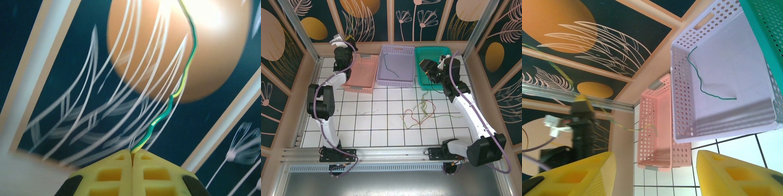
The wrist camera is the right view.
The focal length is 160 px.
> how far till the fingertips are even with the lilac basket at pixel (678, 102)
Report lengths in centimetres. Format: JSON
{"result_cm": 35.7}
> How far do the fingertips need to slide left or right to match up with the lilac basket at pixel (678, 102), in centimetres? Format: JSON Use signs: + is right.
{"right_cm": 7.5}
